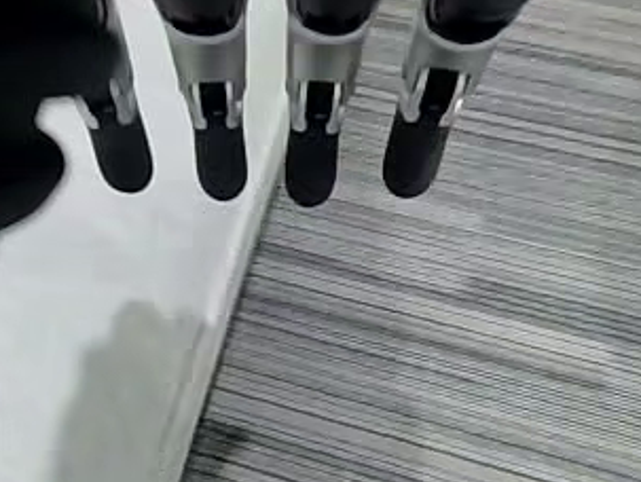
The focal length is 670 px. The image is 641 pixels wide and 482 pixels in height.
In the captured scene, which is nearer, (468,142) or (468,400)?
(468,400)

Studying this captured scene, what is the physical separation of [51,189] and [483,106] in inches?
25.72

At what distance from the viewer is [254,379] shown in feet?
1.920

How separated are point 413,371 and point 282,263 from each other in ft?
0.510

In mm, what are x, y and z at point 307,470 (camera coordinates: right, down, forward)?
(-11, 197, 556)

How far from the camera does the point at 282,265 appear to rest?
0.626 meters

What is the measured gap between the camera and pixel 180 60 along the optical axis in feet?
0.470

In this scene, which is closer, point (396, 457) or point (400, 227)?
point (396, 457)

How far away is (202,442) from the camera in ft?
1.848

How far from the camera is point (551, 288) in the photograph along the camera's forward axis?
61.6 cm

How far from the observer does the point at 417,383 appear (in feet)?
1.915

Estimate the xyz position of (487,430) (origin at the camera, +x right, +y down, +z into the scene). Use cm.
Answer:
(14.2, 16.2, 56.9)

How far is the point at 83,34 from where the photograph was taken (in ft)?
0.212

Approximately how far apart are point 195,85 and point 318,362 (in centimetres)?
46.3

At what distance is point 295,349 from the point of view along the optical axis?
59.5 cm

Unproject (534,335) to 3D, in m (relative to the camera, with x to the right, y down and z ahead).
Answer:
(0.186, 0.084, 0.600)

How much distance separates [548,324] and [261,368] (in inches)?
10.10

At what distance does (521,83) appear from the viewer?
27.29 inches

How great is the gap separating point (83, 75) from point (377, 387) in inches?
21.29

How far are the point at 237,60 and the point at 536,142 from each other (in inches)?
22.42

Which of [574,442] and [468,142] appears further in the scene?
[468,142]
